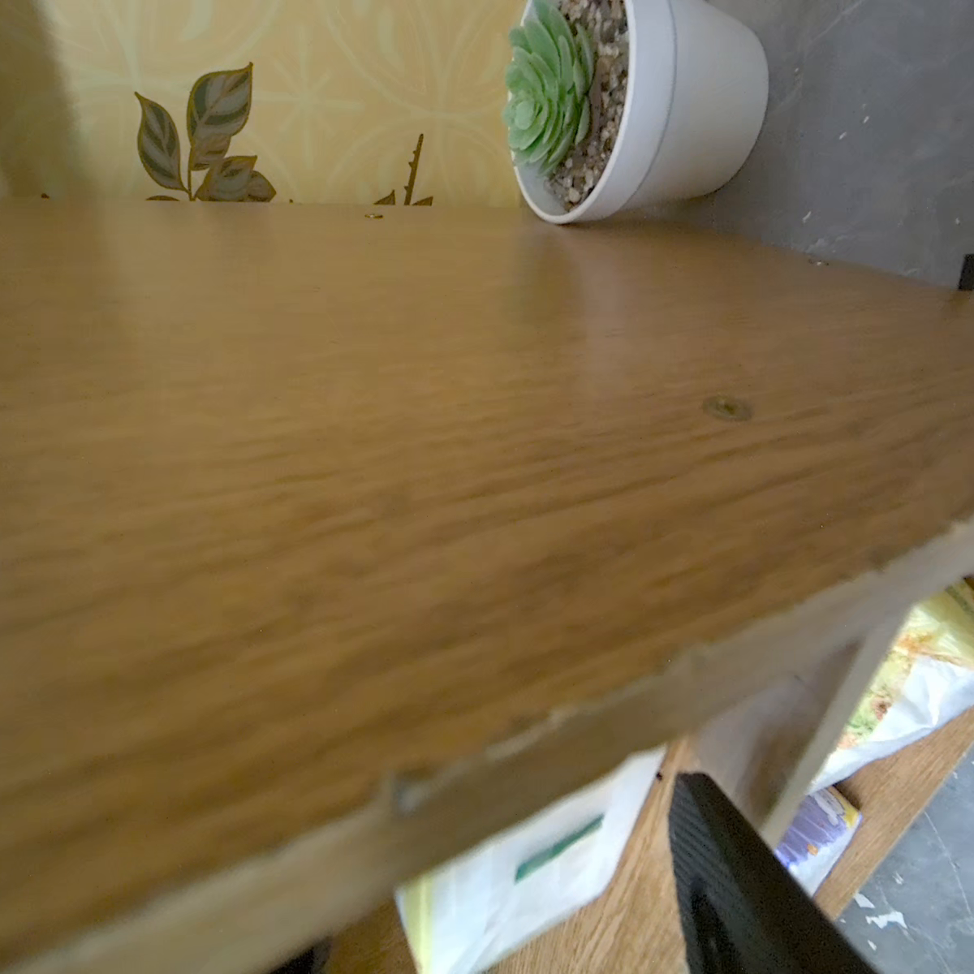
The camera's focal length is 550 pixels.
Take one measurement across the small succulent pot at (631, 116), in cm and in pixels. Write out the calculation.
True span ≈ 11.4 cm
Edge pixels: (505, 111), (764, 111)
Apparent span = 764 - 505 = 259 px
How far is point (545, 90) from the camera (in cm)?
22.7
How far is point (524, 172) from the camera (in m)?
0.265
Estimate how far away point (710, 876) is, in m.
0.078
